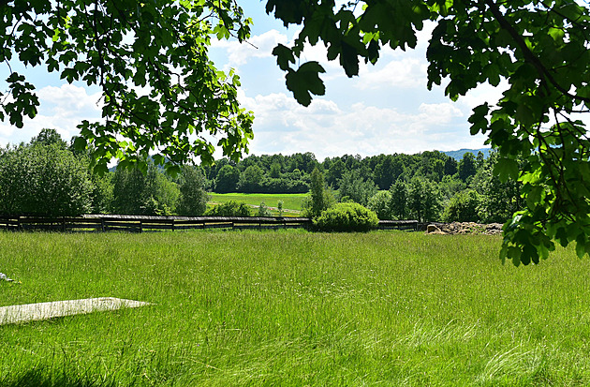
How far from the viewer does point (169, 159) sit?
520 cm

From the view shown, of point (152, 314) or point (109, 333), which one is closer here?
point (109, 333)

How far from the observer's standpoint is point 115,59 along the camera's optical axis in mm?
5332

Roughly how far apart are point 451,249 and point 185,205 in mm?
52803

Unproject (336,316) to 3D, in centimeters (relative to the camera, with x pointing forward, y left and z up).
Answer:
(611, -66, -195)

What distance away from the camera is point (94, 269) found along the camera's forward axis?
936 cm

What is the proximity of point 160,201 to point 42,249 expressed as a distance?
173 ft

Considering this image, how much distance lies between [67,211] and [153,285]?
72.2 ft

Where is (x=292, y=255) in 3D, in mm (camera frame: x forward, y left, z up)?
(12844, 78, -2062)

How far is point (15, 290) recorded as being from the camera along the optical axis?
7012 millimetres

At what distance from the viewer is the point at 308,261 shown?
11.7 meters

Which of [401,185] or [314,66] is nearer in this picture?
[314,66]

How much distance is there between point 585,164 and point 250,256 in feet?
36.0

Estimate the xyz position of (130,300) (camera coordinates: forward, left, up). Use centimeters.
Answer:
(651, 278, -181)

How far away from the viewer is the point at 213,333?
16.6 feet

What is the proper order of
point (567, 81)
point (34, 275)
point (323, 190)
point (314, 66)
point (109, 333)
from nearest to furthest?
point (314, 66), point (567, 81), point (109, 333), point (34, 275), point (323, 190)

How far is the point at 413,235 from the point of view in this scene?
22078 mm

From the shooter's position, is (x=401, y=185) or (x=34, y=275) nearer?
(x=34, y=275)

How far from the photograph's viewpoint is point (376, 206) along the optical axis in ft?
223

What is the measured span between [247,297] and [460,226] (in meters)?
24.1

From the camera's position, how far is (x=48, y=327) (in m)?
4.87

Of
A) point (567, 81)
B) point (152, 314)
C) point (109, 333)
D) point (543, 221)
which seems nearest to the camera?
point (567, 81)

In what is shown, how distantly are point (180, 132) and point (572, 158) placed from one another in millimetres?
4105
